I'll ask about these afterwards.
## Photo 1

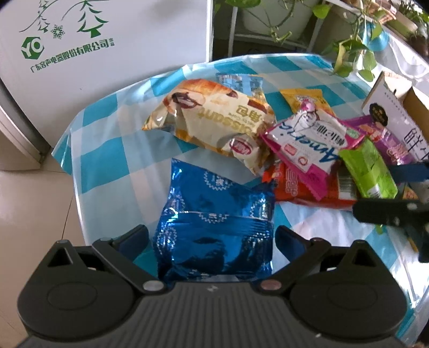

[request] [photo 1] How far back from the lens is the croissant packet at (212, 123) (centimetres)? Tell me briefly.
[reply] Estimated at 16.1 centimetres.
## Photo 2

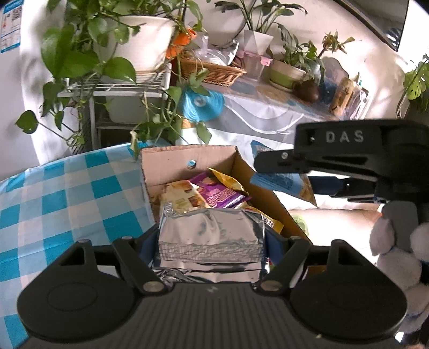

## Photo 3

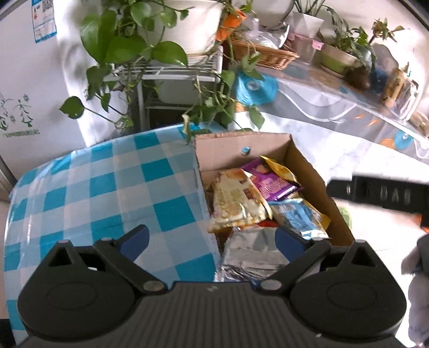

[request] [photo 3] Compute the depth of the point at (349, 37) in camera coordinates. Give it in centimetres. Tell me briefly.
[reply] Depth: 42.1 centimetres.
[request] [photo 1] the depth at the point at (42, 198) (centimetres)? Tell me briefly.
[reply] Somewhere near 45.2 centimetres.
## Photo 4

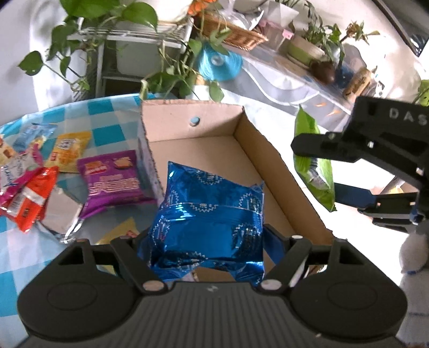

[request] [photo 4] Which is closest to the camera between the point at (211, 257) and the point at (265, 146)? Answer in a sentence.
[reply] Pretty sure it's the point at (211, 257).
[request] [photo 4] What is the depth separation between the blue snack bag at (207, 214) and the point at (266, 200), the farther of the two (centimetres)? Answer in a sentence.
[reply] The point at (266, 200) sits 20.1 centimetres further back.
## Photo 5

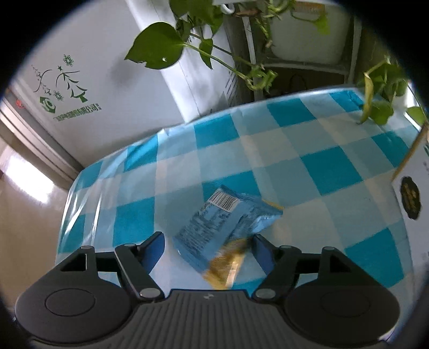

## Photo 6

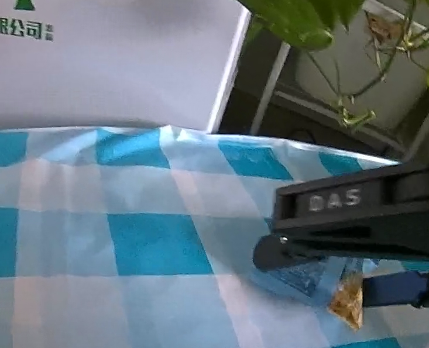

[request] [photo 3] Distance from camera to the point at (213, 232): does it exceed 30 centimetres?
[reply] No
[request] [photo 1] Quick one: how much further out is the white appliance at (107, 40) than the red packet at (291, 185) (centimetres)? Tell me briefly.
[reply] By about 8.5 centimetres.
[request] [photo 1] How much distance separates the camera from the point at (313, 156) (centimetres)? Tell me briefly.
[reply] 13.5 centimetres from the camera.
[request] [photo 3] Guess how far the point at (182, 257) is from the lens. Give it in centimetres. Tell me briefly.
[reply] Approximately 26.2 centimetres.
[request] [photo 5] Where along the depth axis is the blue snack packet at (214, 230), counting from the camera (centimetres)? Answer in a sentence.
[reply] It's 13.3 centimetres away.
